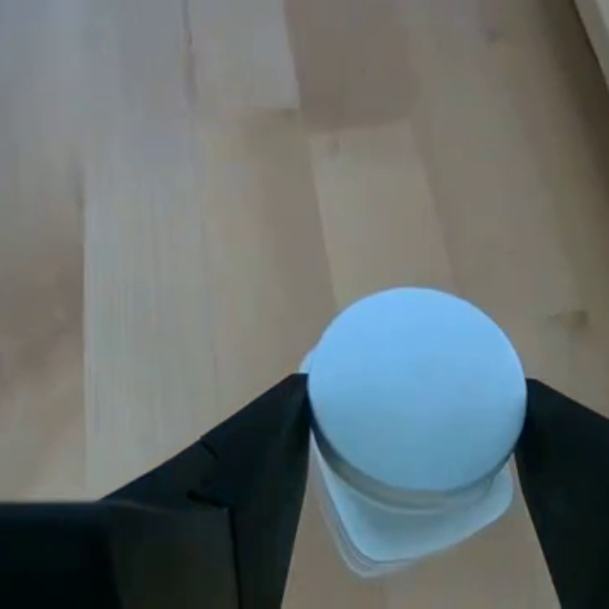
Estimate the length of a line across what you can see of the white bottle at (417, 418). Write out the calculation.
True span ≈ 5.1 cm
Endpoints: (393, 289), (443, 548)
Span in the image = √((443 − 393)² + (548 − 289)²) = 264 px
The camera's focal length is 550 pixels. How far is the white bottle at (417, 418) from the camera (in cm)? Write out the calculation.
Distance from the camera = focal length × true span ÷ span in the image = 550 × 5.1 ÷ 264 = 10.6 cm
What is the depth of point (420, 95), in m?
0.247
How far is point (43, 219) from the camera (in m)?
0.218
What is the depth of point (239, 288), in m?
0.209
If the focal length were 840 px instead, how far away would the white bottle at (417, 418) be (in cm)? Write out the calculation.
Distance from the camera = focal length × true span ÷ span in the image = 840 × 5.1 ÷ 264 = 16.2 cm
